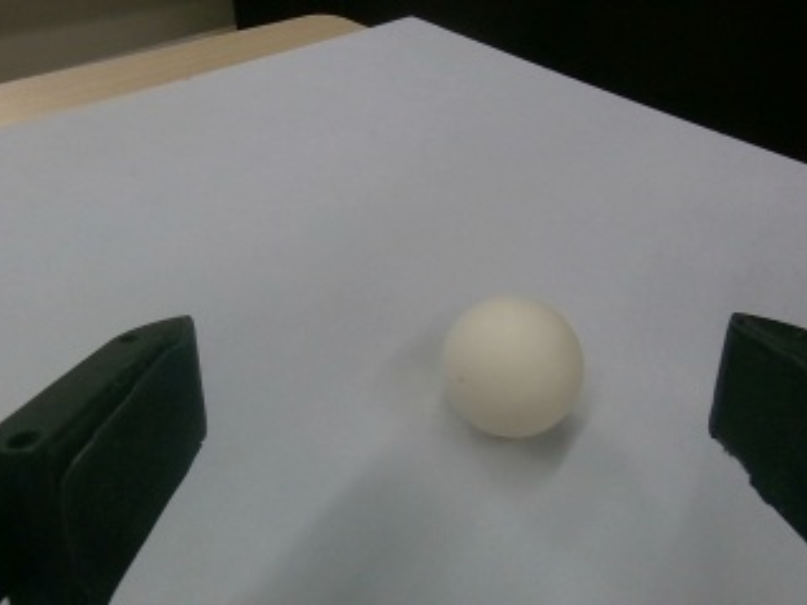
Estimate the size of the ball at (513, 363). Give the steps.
Real size ≈ 3.8 cm
Endpoints: (513, 296), (513, 437)
Size in the image = 437 - 296 = 141 px
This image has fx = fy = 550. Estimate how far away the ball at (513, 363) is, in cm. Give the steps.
Distance = focal length × real size / size in the image = 550 × 3.8 / 141 = 14.8 cm
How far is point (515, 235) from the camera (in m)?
0.236
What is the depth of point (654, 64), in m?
0.639
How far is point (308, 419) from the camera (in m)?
0.164
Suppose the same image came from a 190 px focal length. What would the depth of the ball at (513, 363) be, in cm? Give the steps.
Distance = focal length × real size / size in the image = 190 × 3.8 / 141 = 5.1 cm
